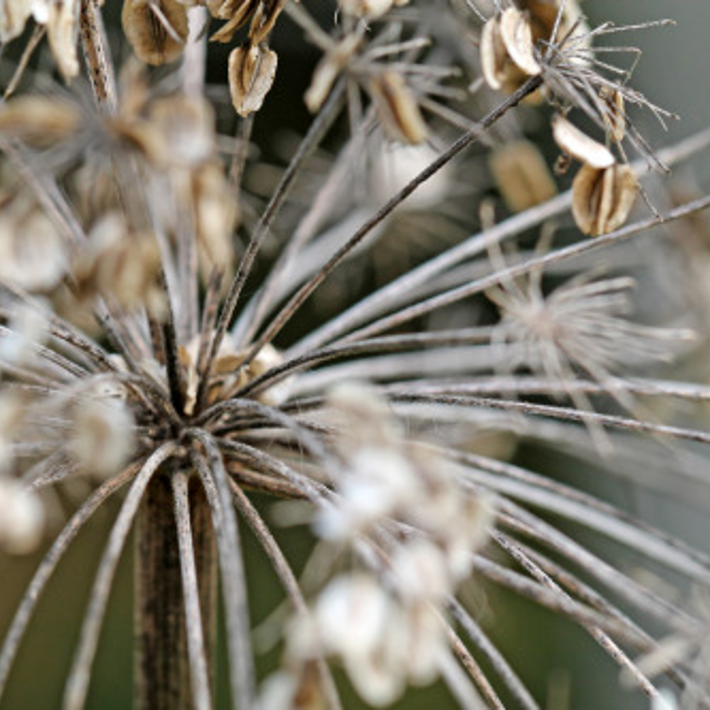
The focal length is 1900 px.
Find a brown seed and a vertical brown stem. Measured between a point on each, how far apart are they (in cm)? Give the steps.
Brown seed: pixel (497, 58), depth ≈ 21.5 cm
Vertical brown stem: pixel (169, 598), depth ≈ 23.5 cm
Offset across the image ≈ 7.4 cm
Depth offset = 23.5 - 21.5 = 2.0 cm
Total distance = √(offset across the image² + depth offset²) = √(7.4² + 2.0²) = 7.7 cm
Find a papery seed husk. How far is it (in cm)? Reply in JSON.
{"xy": [37, 120], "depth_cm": 17.7}
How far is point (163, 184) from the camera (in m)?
0.186
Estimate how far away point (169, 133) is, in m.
0.179
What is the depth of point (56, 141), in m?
0.180
